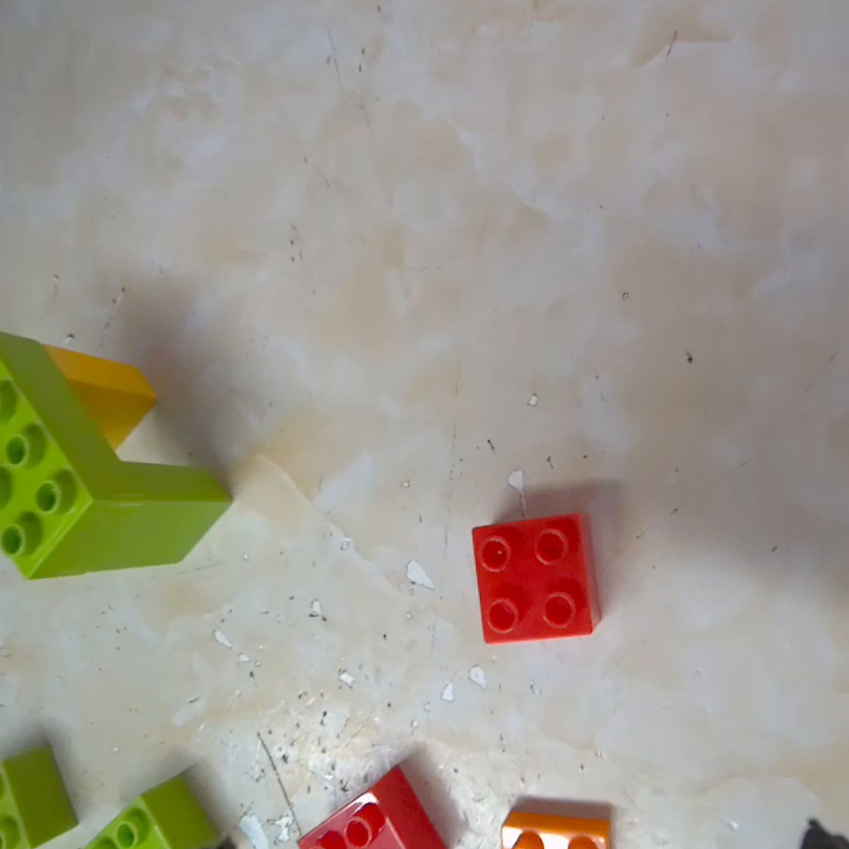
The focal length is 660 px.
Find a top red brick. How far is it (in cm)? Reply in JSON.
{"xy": [534, 564], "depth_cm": 18.6}
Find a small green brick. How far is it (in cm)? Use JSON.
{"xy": [10, 810], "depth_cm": 23.3}
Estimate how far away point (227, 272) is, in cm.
23.6
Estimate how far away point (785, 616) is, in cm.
18.7
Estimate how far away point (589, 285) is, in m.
0.203
